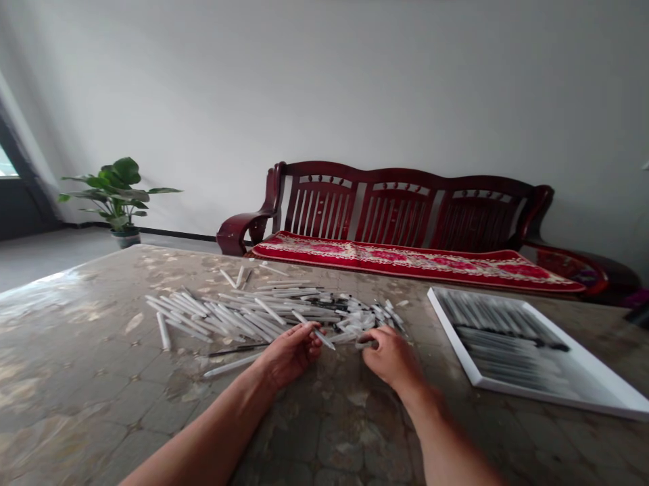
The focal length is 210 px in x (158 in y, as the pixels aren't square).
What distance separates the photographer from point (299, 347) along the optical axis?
36.4 cm

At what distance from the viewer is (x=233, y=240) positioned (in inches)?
38.50

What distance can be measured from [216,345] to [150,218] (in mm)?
1790

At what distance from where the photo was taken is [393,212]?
142.2 cm

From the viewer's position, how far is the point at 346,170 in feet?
4.444

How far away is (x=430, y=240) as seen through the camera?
145.8 centimetres

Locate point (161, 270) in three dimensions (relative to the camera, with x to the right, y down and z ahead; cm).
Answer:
(-48.0, 10.5, 61.9)

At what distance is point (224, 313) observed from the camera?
455mm

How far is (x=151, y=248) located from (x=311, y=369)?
0.759 m

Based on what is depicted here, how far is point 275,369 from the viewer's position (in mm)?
309

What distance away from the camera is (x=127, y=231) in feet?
5.353

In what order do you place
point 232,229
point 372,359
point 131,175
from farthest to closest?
1. point 131,175
2. point 232,229
3. point 372,359

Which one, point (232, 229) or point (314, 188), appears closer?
point (232, 229)

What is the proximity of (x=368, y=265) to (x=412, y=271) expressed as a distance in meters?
0.206

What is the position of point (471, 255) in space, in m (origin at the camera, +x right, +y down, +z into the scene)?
(0.964, 0.104, 1.419)

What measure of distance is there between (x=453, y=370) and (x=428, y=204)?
1.269m

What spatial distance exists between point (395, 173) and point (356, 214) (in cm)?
41.7

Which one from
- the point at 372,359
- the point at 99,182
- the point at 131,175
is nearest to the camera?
the point at 372,359

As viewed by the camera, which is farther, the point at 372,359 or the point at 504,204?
the point at 504,204

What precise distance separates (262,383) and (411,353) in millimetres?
233

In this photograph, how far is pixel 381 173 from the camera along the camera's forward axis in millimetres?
1352

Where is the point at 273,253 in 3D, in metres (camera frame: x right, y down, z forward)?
(-0.257, 0.067, 1.059)
